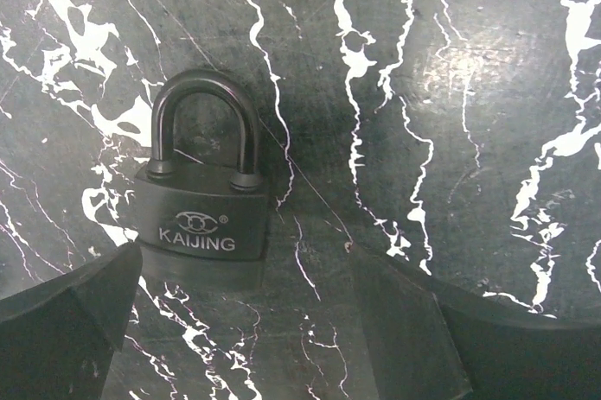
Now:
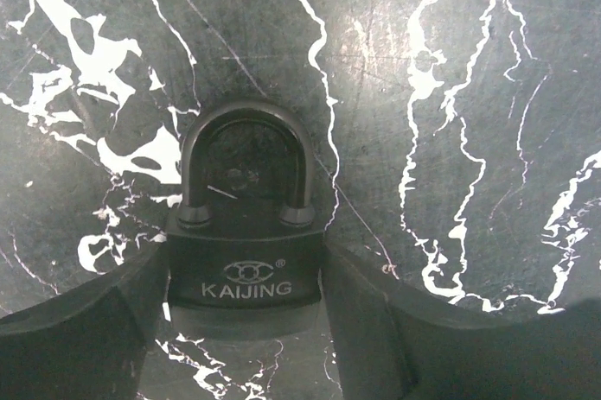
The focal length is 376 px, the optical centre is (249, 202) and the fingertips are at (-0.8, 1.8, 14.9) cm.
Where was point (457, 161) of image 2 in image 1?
[402, 140]
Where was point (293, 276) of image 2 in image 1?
[235, 233]
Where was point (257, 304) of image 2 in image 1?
[204, 255]
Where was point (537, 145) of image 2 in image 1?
[485, 128]
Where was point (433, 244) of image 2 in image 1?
[393, 225]
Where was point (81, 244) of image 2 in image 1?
[84, 196]
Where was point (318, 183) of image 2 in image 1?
[272, 154]
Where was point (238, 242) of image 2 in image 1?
[187, 194]
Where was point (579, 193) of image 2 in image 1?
[544, 183]
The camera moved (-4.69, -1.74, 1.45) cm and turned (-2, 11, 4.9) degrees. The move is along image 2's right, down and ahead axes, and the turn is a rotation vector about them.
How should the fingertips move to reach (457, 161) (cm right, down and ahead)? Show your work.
Same point in image 1: (402, 140)
Lens distortion: small
Corrected for the turn = (402, 140) rotated by (2, -11, -4.9) degrees = (318, 121)
Disparity in x = 318 - 457 = -139 px
Pixels from centre = 318 - 249 = 69 px
Depth = (focal length * move right - pixels from centre * move ahead) / disparity = (376 * (-4.69) - 69 * 1.45) / (-139) = (-1763.44 - 100.05) / (-139) = -1863.49 / (-139) = 13.4 cm
Right of the camera = (x - centre x) * depth / focal length = (457 - 249) * 13.4 / 376 = 7.4 cm
Down from the camera = (y - centre y) * depth / focal length = (161 - 202) * 13.4 / 376 = -1.5 cm
From the fingertips = (right, down, depth) - fingertips = (7.4, -1.5, 13.4) - (-0.8, 1.8, 14.9) = (8.2, -3.3, -1.5) cm
If I closed now, would that point be between the fingertips? no
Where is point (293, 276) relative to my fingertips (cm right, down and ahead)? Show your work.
Same point in image 1: (235, 233)
Lens distortion: small
Corrected for the turn = (235, 233) rotated by (2, -11, -4.9) degrees = (164, 225)
Disparity in x = 164 - 293 = -129 px
Pixels from centre = 164 - 249 = -85 px
Depth = (focal length * move right - pixels from centre * move ahead) / disparity = (376 * (-4.69) - (-85) * 1.45) / (-129) = (-1763.44 - (-123.25)) / (-129) = -1640.19 / (-129) = 12.7 cm
Right of the camera = (x - centre x) * depth / focal length = (293 - 249) * 12.7 / 376 = 1.5 cm
Down from the camera = (y - centre y) * depth / focal length = (276 - 202) * 12.7 / 376 = 2.5 cm
From the fingertips = (right, down, depth) - fingertips = (1.5, 2.5, 12.7) - (-0.8, 1.8, 14.9) = (2.3, 0.7, -2.2) cm
If I closed now, would that point be between the fingertips? maybe
